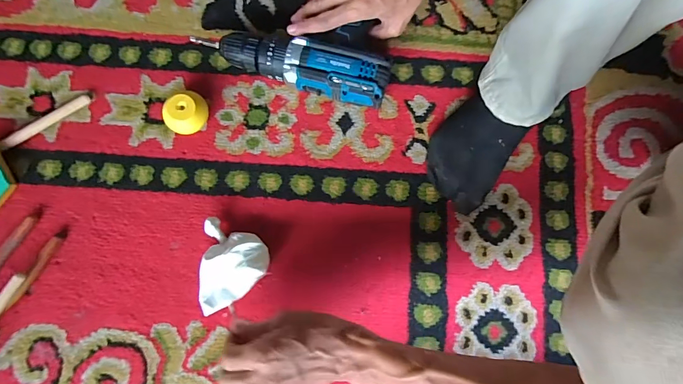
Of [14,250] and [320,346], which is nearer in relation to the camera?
[320,346]

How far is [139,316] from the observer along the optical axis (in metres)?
0.401

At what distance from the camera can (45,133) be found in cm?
43.2

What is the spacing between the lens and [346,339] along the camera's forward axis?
0.321 meters

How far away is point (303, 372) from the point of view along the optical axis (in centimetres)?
31.4

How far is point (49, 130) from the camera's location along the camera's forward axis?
43.3 centimetres

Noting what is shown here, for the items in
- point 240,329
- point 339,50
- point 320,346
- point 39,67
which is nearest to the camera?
point 320,346

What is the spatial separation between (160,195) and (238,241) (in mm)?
112

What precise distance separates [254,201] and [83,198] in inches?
7.60

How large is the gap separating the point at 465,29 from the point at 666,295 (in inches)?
16.13

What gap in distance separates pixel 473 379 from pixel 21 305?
46.2cm

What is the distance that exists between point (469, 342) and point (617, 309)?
0.929ft

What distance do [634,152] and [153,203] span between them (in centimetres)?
57.2

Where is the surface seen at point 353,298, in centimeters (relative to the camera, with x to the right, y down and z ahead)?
(1.4, 11.8, 40.8)

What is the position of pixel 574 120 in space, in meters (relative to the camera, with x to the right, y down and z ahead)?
(0.285, -0.088, 0.449)

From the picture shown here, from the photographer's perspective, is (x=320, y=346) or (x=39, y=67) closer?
(x=320, y=346)

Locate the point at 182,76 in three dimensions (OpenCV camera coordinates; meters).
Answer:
(-0.194, -0.141, 0.449)

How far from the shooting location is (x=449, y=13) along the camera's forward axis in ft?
1.523

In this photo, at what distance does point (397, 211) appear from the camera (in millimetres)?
423

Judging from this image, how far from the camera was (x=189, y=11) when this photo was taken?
0.463 m

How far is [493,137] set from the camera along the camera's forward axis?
0.396m

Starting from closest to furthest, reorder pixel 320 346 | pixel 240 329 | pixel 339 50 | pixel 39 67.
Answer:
pixel 320 346 < pixel 240 329 < pixel 339 50 < pixel 39 67

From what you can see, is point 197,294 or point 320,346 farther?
point 197,294
